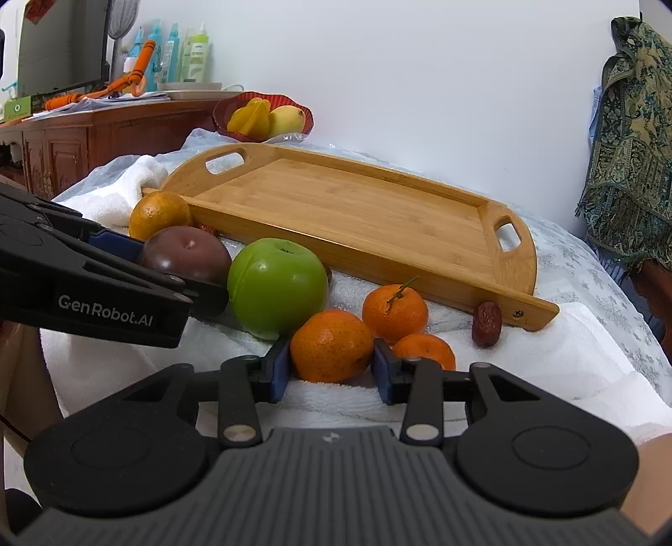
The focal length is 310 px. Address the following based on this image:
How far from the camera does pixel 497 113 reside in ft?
2.029

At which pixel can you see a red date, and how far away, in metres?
(486, 318), 0.182 metres

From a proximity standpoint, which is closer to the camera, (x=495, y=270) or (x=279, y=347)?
(x=279, y=347)

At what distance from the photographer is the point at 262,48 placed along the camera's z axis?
0.721m

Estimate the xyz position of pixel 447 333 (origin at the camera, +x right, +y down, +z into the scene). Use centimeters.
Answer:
(7.5, 4.3, 19.3)

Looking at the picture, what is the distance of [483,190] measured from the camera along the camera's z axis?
2.342 feet

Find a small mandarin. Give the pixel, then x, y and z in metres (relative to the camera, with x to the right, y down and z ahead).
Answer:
(331,345), at (-0.001, 0.031, 0.123)

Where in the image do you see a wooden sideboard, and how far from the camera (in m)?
(84, 135), 0.372 m

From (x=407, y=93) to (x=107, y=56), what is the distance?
3.310 feet

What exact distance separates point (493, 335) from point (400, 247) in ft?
0.368

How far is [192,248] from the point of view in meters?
0.171

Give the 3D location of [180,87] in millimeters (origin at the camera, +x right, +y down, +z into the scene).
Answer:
(-343, -408, 559)

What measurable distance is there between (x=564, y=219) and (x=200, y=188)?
0.838 metres

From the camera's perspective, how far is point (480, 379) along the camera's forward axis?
79mm

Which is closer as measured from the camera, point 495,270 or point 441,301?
point 441,301

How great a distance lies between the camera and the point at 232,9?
2.217ft

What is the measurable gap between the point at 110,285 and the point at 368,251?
165mm

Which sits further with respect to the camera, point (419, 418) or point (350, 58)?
point (350, 58)

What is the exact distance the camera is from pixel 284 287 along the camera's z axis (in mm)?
154

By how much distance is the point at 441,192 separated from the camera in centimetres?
40.9
